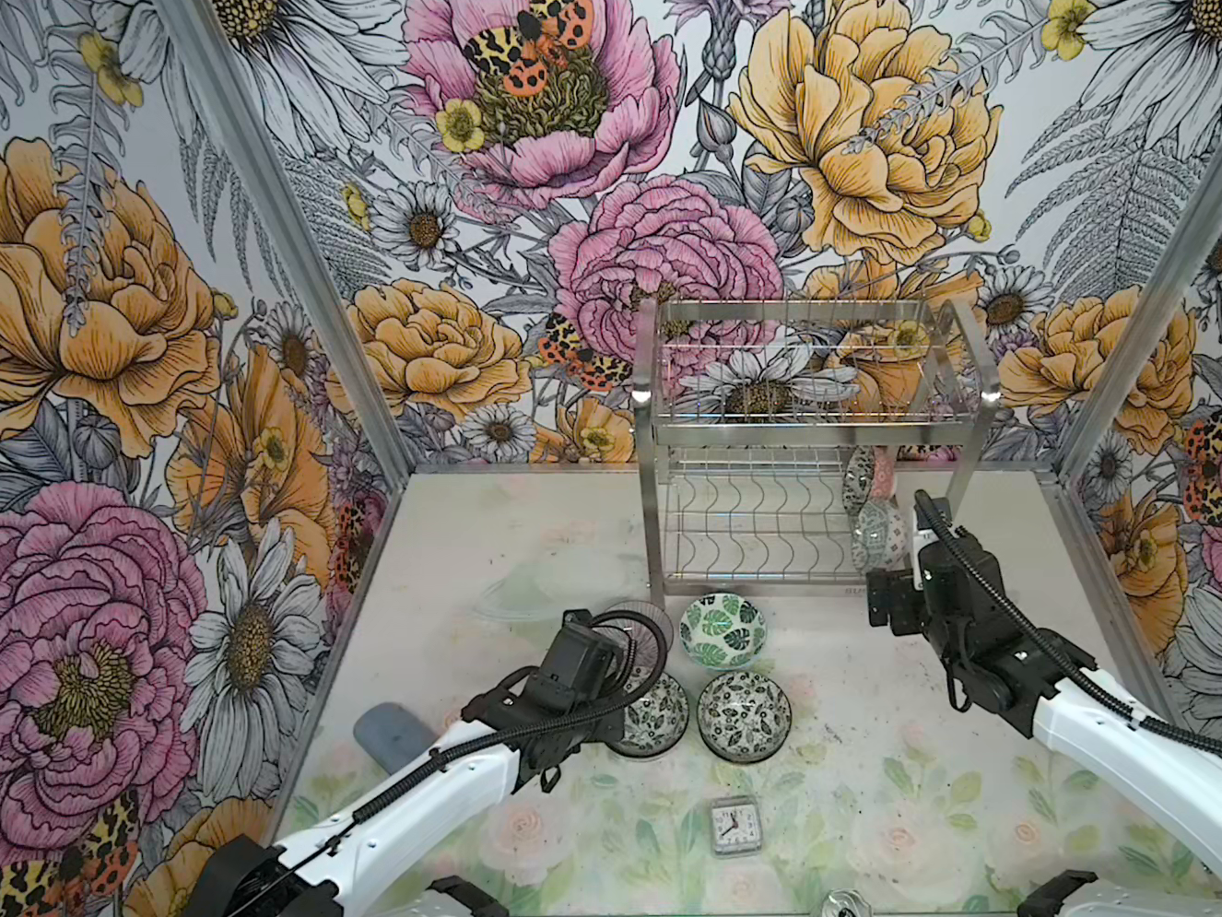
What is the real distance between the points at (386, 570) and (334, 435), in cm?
21.8
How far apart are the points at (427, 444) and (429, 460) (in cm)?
3.4
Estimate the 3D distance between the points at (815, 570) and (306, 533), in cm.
72.4
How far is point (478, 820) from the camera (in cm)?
85.0
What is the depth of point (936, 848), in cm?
83.3
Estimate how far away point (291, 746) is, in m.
0.941
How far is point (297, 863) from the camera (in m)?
0.434
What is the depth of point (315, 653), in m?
1.010
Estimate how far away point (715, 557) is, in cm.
105.8
